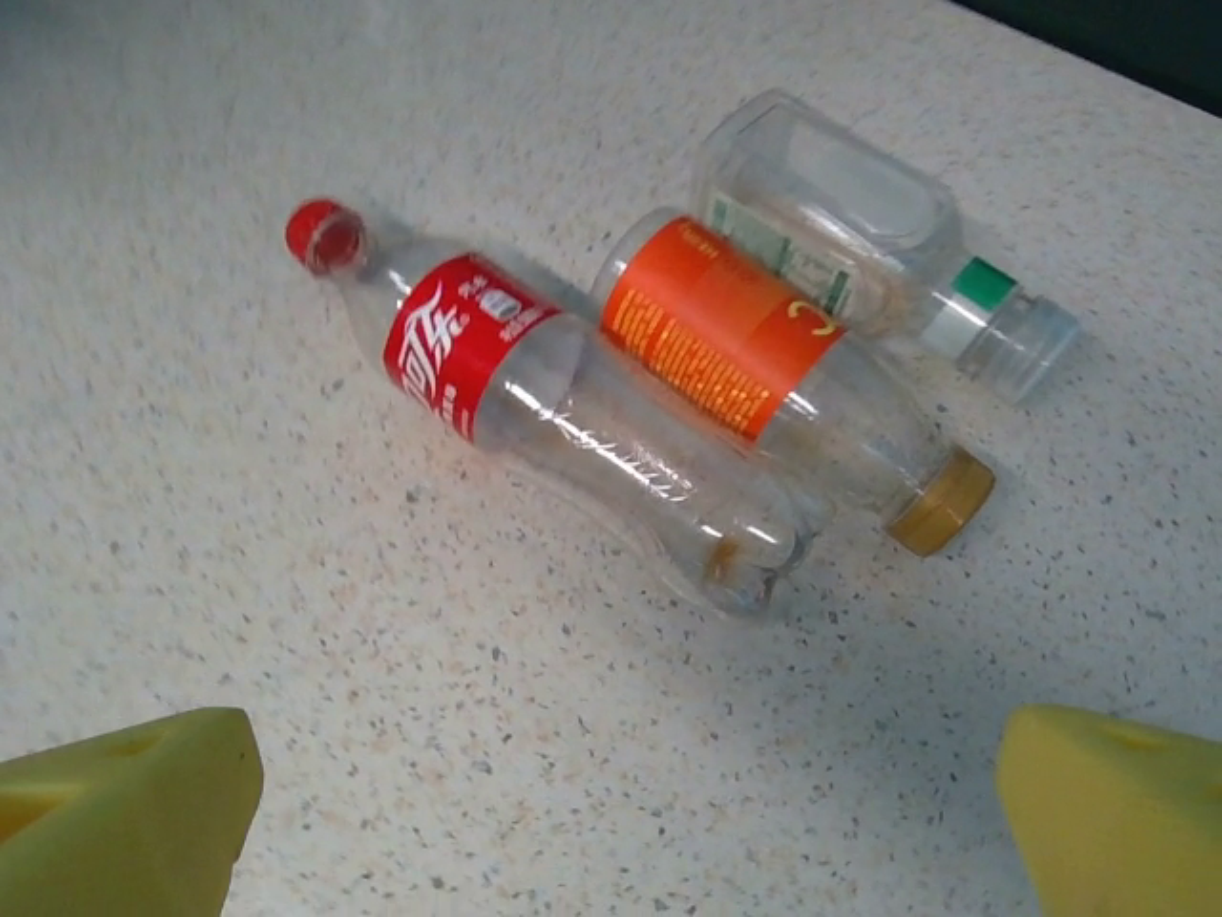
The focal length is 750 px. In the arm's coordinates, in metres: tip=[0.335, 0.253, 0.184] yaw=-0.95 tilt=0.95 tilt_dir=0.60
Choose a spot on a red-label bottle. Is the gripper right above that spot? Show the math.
Red-label bottle: pixel (556, 409)
Spot straight below the gripper: (613, 816)
Gap right in the picture: about -0.019 m
Gap up in the picture: about 0.126 m
Picture right, in the arm's axes = (cos(yaw), sin(yaw)) = (cos(-0.95), sin(-0.95)) = (0.582, -0.813)
Picture up, in the arm's axes = (-sin(yaw), cos(yaw)) = (0.813, 0.582)
Move = gap right * picture right + gap up * picture up = -0.019 * (0.582, -0.813) + 0.126 * (0.813, 0.582) = (0.091, 0.089) m
New position = tip + move = (0.335, 0.253) + (0.091, 0.089) = (0.426, 0.342) m
Length of the move = sqrt(0.091^2 + 0.089^2) = 0.127 m
Lined up (within 0.02 m)? 0.127 >= 0.02, so no
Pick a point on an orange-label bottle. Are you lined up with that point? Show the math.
Orange-label bottle: pixel (736, 344)
Spot straight below the gripper: (613, 816)
Gap right in the picture: about 0.044 m
Gap up in the picture: about 0.147 m
Picture right, in the arm's axes = (cos(yaw), sin(yaw)) = (cos(-0.95), sin(-0.95)) = (0.582, -0.813)
Picture up, in the arm's axes = (-sin(yaw), cos(yaw)) = (0.813, 0.582)
Move = gap right * picture right + gap up * picture up = 0.044 * (0.582, -0.813) + 0.147 * (0.813, 0.582) = (0.145, 0.050) m
New position = tip + move = (0.335, 0.253) + (0.145, 0.050) = (0.480, 0.303) m
Length of the move = sqrt(0.145^2 + 0.050^2) = 0.153 m
Lined up (within 0.02 m)? 0.153 >= 0.02, so no
